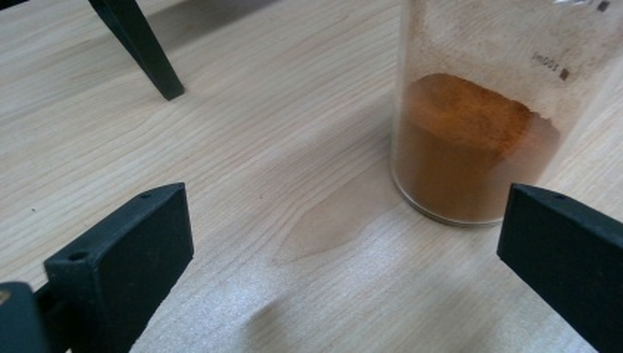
<question>the depth at the surface at (357, 300)?</question>
<answer>108 millimetres</answer>
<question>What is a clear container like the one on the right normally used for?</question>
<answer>It is normally used for holding and storing things such as powders or liquids.</answer>
<question>depth from camera for the jar at (472, 140)</question>
<answer>93 millimetres</answer>
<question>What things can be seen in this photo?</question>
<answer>A clear container of reddish-brown powder, black gripper fingers, a thin dark object and a light wood-grain surface.</answer>
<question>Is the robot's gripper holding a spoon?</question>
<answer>No, there is no spoon in the gripper.</answer>
